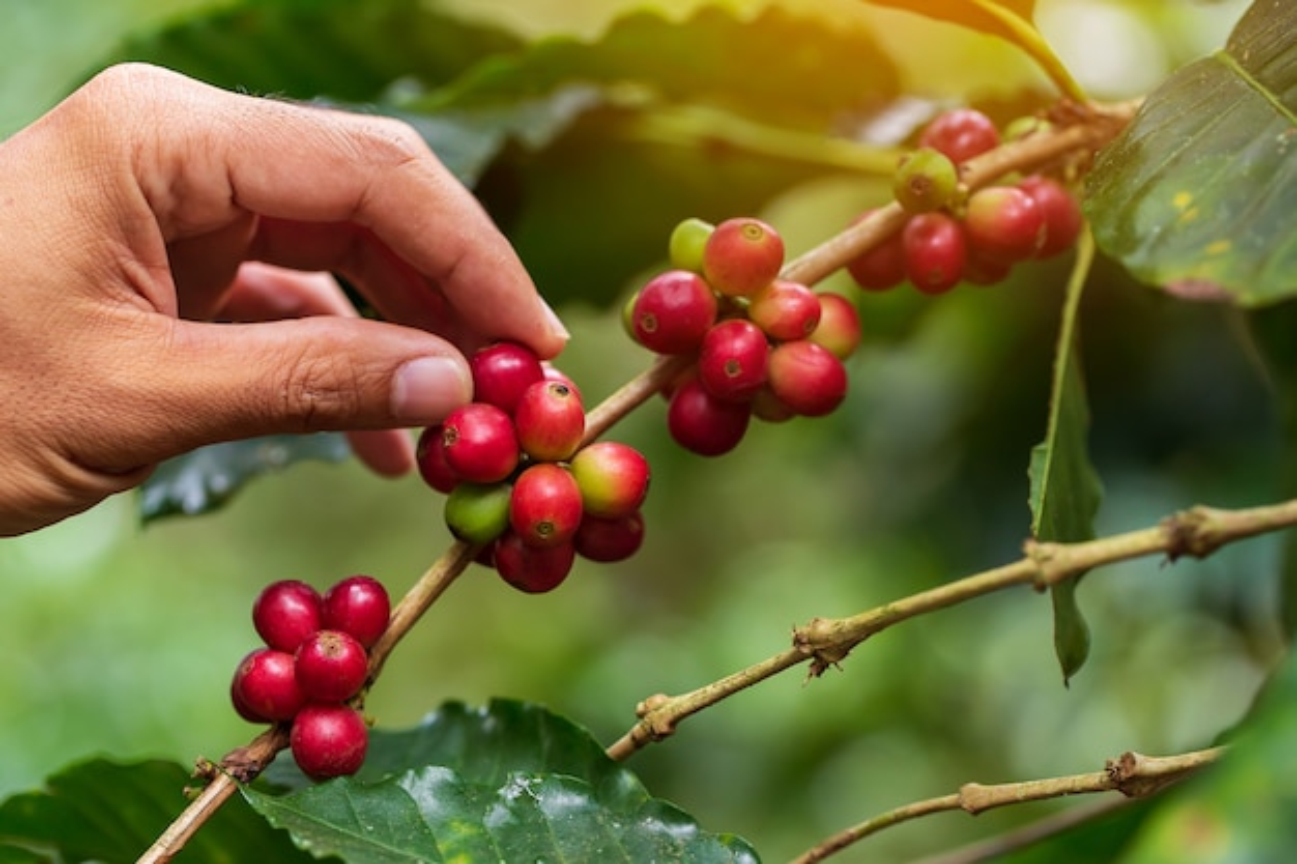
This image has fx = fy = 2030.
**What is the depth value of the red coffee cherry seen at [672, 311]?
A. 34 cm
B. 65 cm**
A. 34 cm

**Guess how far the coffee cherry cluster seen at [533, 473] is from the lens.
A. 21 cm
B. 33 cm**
B. 33 cm

